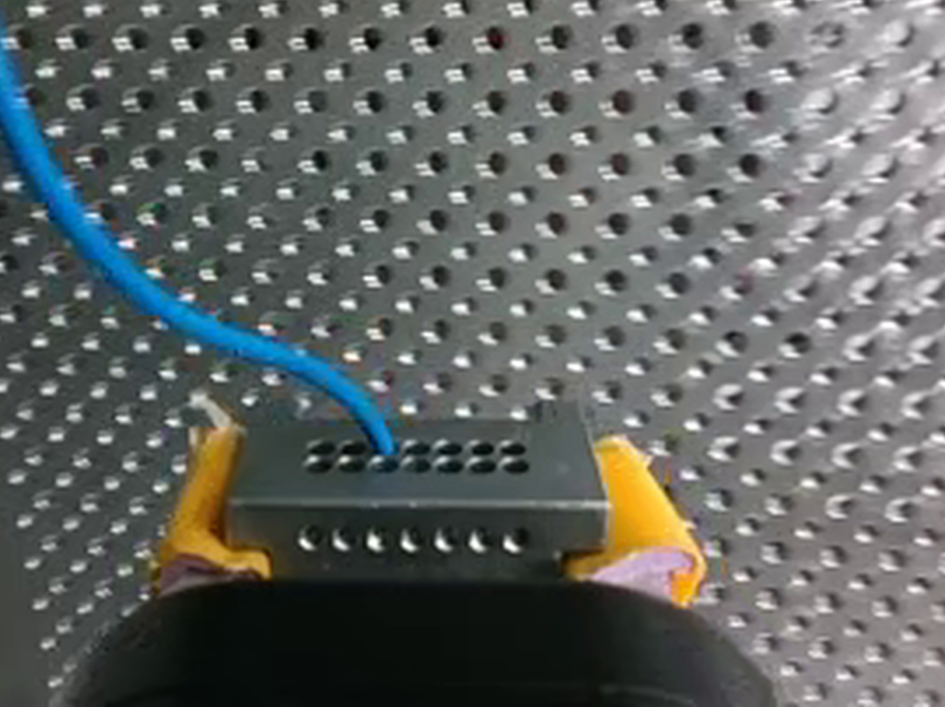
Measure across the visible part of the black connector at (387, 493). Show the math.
Actual size ≈ 4.0 cm
Opposite edges: (229, 491), (607, 496)
Apparent size = √((607 - 229)² + (496 - 491)²) = 378 px
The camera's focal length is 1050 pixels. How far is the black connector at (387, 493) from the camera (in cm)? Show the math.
Distance from the camera = focal length · actual size / apparent size = 1050 · 4.0 / 378 = 11.1 cm
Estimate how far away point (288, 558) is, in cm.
11.5
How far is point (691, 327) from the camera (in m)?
0.356
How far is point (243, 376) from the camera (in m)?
0.389
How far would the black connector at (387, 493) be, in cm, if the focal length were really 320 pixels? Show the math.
Distance from the camera = focal length · actual size / apparent size = 320 · 4.0 / 378 = 3.4 cm
